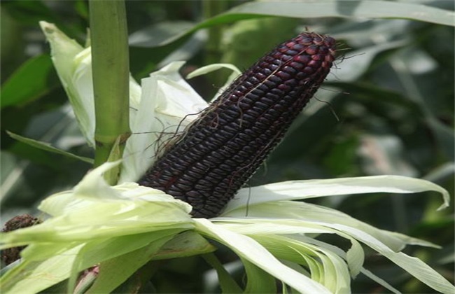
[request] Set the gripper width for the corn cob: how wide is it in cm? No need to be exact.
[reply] It measures about 5 centimeters.
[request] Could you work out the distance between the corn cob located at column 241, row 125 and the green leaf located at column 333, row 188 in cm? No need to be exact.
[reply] Approximately 9 centimeters.
